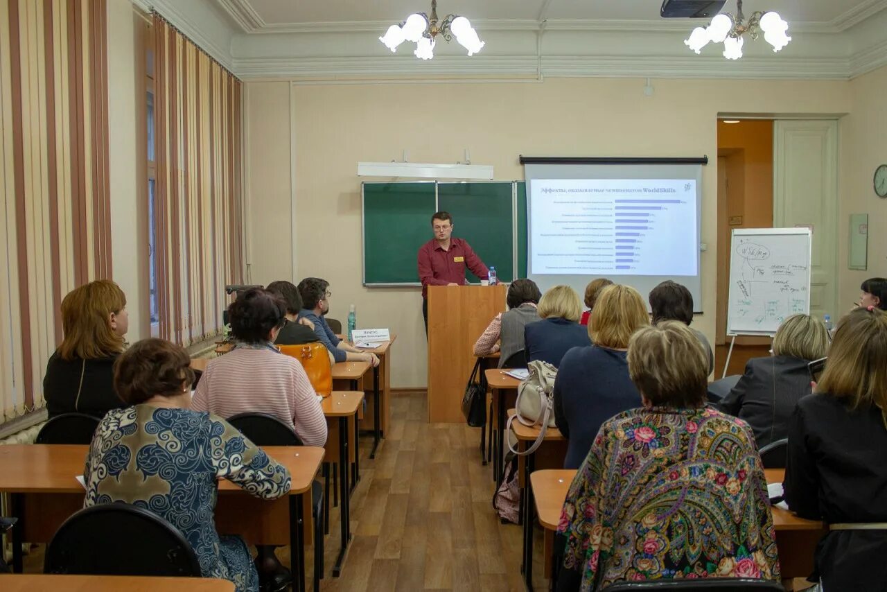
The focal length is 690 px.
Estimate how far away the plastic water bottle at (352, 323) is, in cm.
564.8
